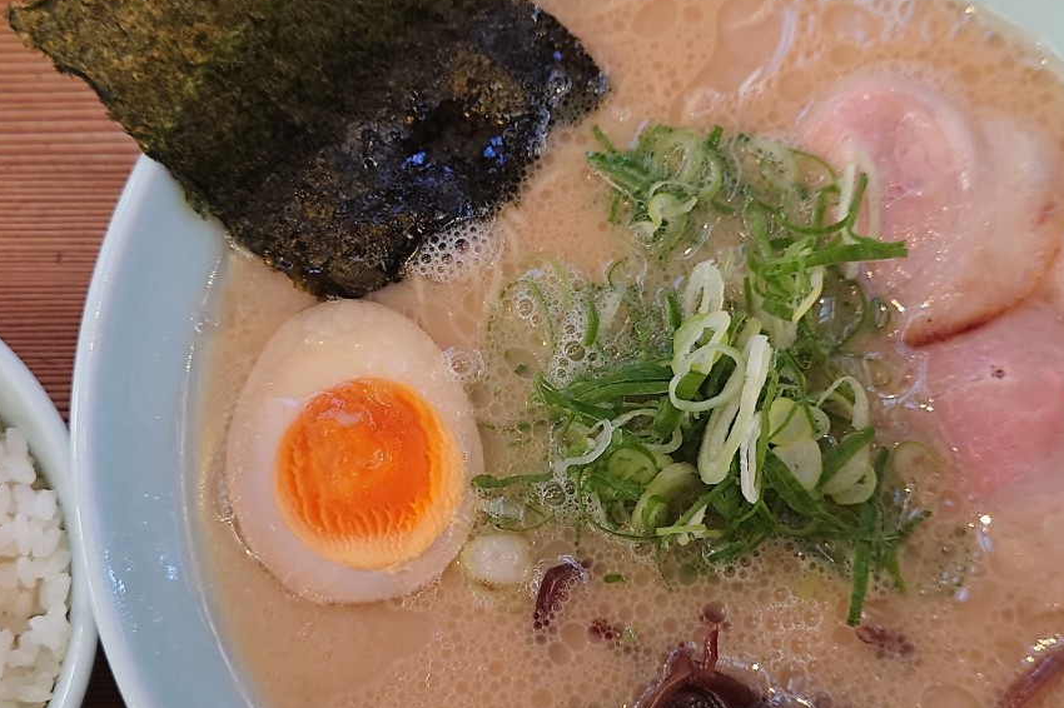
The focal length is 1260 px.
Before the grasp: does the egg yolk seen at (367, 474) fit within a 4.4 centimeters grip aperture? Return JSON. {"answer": true}
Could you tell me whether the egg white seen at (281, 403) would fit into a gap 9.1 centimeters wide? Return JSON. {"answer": true}
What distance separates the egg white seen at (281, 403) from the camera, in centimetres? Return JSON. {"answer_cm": 22.3}
